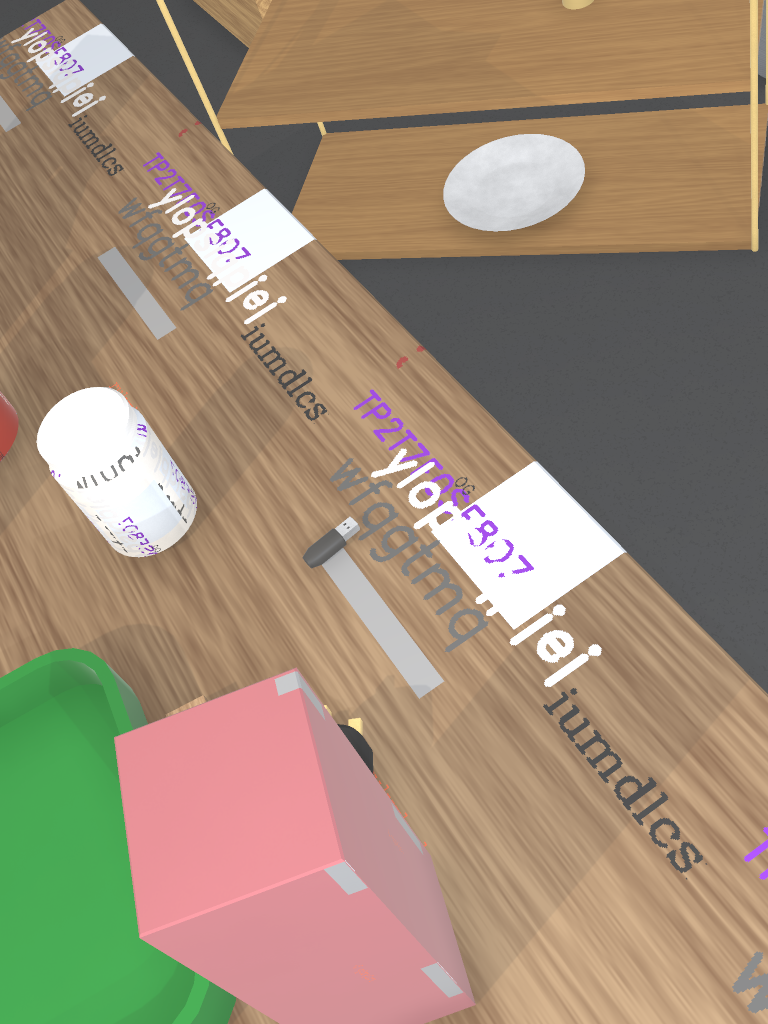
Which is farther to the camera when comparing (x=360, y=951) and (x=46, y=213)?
(x=46, y=213)

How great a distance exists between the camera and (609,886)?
0.517m

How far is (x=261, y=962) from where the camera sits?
0.392m

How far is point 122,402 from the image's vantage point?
0.638m

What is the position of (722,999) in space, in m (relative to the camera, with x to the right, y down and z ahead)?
(0.143, 0.206, 0.479)

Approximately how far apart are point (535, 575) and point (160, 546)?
229 millimetres

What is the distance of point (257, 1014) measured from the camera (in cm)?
52.6

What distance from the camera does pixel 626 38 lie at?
1.521 m

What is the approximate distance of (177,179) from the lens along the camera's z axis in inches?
36.13

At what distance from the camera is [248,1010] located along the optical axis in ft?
1.732

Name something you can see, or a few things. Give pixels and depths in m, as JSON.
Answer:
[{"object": "box", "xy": [284, 864], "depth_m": 0.348}, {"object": "jar", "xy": [117, 471], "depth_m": 0.635}]

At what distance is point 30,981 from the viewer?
561 mm

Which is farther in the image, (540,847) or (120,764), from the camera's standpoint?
(540,847)

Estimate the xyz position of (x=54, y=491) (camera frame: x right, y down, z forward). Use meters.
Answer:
(-0.219, -0.014, 0.754)

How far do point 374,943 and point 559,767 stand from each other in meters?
0.175

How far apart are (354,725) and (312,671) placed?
0.175 ft

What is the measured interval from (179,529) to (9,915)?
234 millimetres

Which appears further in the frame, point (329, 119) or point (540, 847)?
point (329, 119)
